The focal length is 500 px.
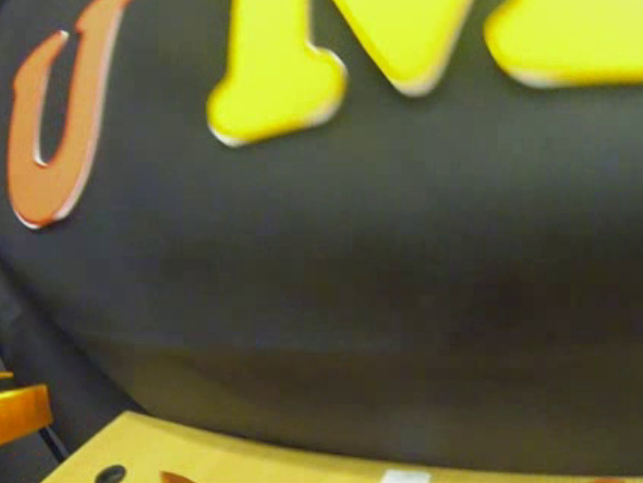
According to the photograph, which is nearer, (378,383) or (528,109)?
(528,109)

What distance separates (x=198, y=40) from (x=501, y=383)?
38.5 cm

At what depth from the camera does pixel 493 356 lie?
0.976 feet

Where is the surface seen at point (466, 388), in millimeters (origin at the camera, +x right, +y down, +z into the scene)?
(102, 120, 324)

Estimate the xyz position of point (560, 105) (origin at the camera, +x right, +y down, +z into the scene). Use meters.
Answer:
(0.113, -0.084, 0.220)

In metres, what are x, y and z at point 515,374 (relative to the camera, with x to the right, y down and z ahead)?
(0.128, 0.102, 0.297)

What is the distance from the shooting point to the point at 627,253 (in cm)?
22.4

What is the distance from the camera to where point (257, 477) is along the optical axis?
1.586ft

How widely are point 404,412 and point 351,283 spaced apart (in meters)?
0.139

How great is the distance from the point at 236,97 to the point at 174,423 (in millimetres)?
525

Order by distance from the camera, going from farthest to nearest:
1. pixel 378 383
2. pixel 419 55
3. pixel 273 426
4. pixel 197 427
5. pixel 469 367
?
pixel 197 427 → pixel 273 426 → pixel 378 383 → pixel 469 367 → pixel 419 55

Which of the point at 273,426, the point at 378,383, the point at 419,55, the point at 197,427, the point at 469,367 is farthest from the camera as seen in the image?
the point at 197,427

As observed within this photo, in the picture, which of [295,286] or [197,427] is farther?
[197,427]

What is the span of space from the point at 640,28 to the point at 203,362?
18.25 inches

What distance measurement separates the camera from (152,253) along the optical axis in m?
0.438

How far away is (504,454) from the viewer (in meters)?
0.350

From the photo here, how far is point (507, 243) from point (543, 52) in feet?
0.402

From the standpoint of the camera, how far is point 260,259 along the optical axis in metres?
0.361

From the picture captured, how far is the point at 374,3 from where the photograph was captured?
10.05 inches

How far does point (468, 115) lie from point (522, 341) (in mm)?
162

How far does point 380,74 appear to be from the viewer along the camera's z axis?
26.9 cm

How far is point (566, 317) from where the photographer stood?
25.8 centimetres
